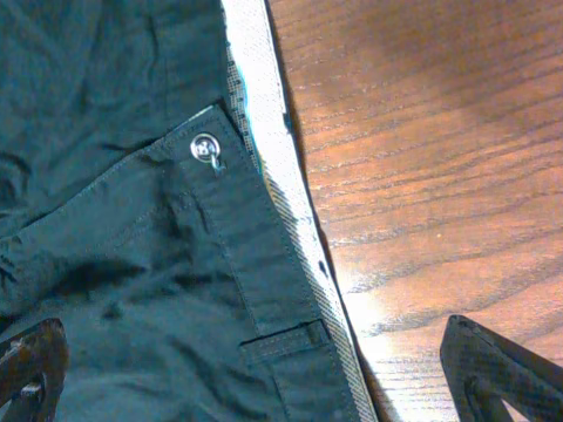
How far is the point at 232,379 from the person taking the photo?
217 millimetres

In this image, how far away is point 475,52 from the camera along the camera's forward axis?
17.7 cm

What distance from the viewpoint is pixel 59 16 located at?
207 millimetres

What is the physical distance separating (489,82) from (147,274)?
20.3 cm

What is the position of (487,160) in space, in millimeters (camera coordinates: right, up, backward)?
(93, 23, -181)

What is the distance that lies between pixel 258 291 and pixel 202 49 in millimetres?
133

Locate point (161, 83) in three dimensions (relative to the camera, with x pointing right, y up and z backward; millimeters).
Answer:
(-67, 70, -205)

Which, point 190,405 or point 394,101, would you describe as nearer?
point 394,101

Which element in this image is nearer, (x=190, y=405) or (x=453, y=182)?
(x=453, y=182)

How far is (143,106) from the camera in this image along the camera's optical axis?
8.22 inches

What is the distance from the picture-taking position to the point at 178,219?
21.3cm

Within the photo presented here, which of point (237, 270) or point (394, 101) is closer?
point (394, 101)

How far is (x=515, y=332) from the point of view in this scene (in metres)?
0.185

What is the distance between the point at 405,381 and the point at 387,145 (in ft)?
0.395

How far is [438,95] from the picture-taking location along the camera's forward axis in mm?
183

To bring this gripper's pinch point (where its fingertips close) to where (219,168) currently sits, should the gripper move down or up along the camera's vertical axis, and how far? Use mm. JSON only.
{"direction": "up", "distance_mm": 57}

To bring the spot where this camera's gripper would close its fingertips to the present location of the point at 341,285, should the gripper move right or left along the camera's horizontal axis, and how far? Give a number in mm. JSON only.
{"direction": "right", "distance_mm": 39}

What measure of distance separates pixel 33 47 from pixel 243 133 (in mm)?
140

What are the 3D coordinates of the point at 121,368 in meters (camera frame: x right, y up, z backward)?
(-0.101, -0.100, -0.233)

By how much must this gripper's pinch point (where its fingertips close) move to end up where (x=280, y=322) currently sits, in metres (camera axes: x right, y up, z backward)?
(0.007, -0.026, -0.112)

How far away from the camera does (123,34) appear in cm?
20.3

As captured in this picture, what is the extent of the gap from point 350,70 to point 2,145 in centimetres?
21.9

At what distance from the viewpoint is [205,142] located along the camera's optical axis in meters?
0.202

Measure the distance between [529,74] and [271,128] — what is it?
0.117 meters

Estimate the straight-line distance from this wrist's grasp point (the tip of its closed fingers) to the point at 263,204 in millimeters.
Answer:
113
